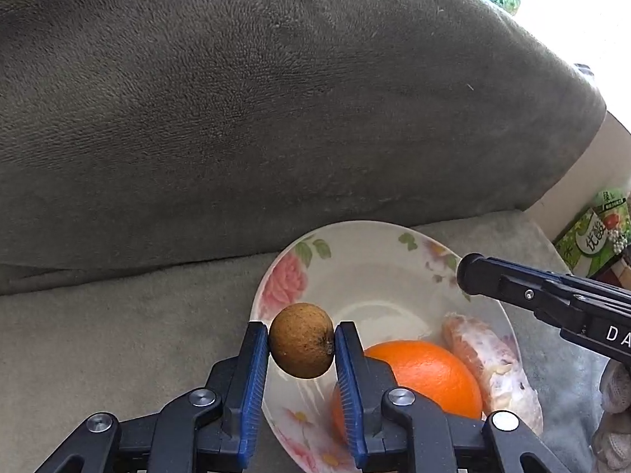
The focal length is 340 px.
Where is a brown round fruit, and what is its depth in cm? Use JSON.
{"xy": [300, 335], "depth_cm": 11.2}
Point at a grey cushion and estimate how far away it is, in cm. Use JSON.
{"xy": [55, 355], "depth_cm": 14.4}
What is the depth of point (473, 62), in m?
0.161
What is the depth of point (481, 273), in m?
0.163
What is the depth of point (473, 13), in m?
0.135
